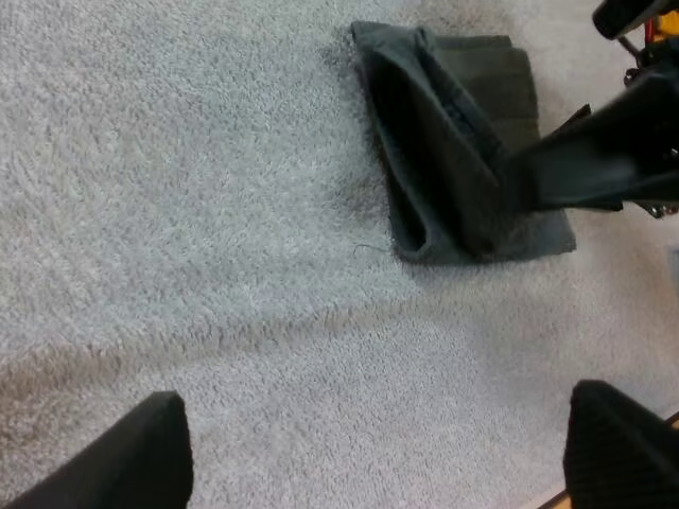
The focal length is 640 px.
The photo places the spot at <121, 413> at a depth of 247 millimetres.
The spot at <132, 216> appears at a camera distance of 265 millimetres.
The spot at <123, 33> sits 279 millimetres from the camera.
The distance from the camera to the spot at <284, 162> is 319 millimetres.
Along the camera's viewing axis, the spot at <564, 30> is 519 millimetres out.
